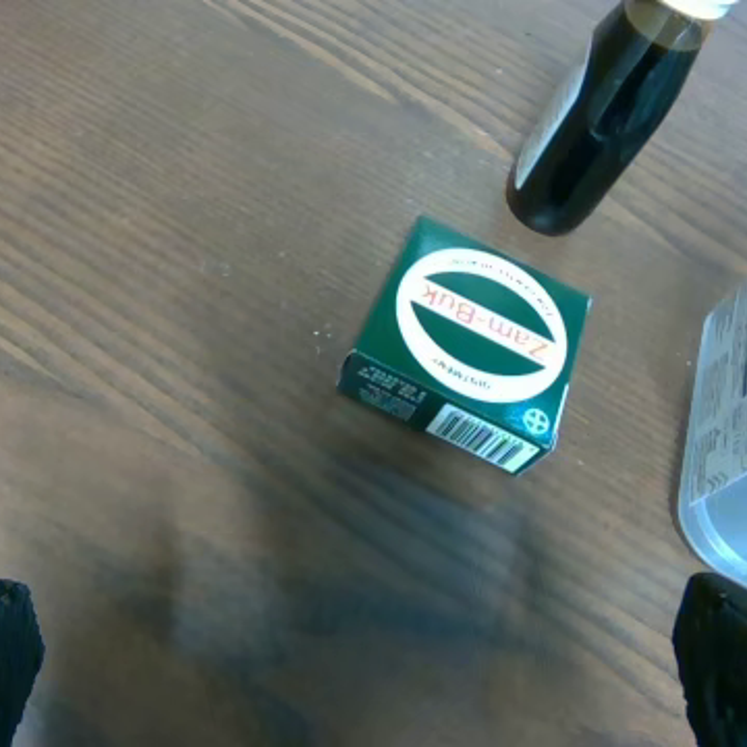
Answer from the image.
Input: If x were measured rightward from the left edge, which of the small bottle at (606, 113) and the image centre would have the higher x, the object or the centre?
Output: the object
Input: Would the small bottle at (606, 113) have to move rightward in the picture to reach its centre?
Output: no
